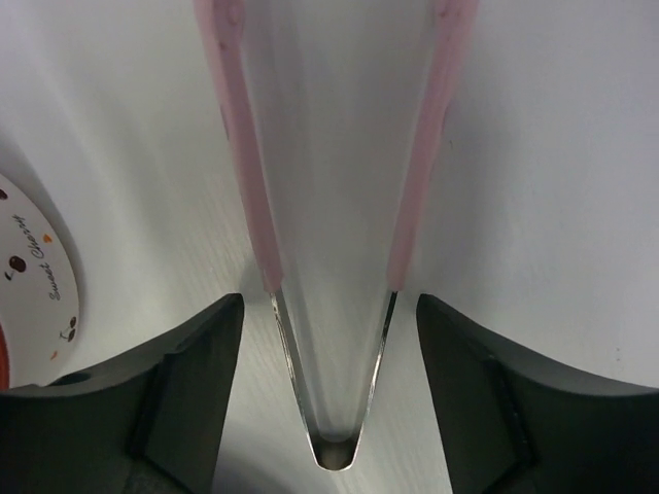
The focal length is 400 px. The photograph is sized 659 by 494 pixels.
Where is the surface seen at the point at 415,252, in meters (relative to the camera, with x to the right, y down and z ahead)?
(0.029, 0.000, 0.144)

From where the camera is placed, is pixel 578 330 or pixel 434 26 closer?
pixel 434 26

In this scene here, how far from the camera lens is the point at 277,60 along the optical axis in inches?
4.96

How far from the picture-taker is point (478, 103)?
12.7 cm

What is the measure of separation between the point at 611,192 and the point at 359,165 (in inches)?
3.33

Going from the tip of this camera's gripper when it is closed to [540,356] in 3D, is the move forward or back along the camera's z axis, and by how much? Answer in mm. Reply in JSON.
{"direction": "back", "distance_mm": 61}

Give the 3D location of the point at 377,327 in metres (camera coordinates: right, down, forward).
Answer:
(0.017, 0.029, 0.154)

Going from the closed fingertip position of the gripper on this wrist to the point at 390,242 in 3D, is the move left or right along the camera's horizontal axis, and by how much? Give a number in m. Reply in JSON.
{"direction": "right", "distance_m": 0.022}

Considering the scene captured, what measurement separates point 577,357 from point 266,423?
0.421 ft

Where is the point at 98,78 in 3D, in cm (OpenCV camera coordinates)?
(-7.7, -5.7, 13.1)

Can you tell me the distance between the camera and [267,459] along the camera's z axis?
7.03 inches

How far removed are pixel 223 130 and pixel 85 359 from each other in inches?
4.46

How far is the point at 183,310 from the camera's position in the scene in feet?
0.514

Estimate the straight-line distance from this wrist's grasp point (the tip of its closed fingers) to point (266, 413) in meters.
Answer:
0.060

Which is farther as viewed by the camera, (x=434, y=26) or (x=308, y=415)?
(x=308, y=415)

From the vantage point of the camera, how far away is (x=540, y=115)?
0.418ft

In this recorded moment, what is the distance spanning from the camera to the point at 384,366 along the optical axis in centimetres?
16.0

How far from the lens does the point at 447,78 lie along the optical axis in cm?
12.5

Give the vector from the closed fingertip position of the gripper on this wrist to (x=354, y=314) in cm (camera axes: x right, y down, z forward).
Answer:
(1.0, 0.4, 0.4)

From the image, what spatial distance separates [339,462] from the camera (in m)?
0.177

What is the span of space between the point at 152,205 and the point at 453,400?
0.386 feet

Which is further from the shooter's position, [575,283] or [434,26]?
[575,283]

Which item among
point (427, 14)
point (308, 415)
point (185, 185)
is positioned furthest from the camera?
point (308, 415)

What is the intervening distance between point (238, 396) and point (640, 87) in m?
0.181

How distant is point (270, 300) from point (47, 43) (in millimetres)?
112

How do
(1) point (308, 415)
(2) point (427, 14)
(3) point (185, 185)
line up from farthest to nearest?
(1) point (308, 415) → (3) point (185, 185) → (2) point (427, 14)

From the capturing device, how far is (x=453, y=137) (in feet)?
0.429
